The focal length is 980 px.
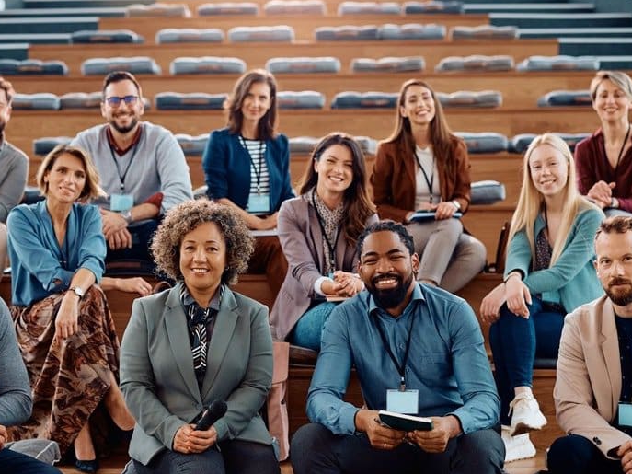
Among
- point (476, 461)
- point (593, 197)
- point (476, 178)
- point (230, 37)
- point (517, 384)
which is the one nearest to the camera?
point (476, 461)

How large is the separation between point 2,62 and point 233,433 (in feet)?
11.1

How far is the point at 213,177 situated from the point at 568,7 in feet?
14.5

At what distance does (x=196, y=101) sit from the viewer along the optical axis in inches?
166

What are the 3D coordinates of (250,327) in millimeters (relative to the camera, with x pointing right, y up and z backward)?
(-152, -210, -2279)

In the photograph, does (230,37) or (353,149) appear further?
(230,37)

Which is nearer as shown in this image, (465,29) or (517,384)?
(517,384)

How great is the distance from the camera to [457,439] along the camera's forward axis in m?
2.13

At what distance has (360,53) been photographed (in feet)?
17.5

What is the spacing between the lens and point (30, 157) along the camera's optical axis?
3.84 metres

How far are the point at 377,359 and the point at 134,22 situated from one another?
173 inches

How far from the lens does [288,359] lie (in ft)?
8.28

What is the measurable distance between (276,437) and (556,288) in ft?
2.76

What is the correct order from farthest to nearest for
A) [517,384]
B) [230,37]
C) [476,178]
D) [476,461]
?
1. [230,37]
2. [476,178]
3. [517,384]
4. [476,461]

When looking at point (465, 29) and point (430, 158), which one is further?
point (465, 29)

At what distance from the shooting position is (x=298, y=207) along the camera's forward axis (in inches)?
110

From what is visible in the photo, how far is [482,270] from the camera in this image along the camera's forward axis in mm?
2972

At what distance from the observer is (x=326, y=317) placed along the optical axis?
2561 mm

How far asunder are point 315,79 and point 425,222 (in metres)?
1.96

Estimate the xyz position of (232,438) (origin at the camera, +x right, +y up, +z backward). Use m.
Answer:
(-0.19, -0.45, -2.18)

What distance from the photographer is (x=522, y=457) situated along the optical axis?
247 centimetres

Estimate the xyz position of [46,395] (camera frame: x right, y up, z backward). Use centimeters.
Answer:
(-68, -40, -245)

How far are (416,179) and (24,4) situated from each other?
514cm
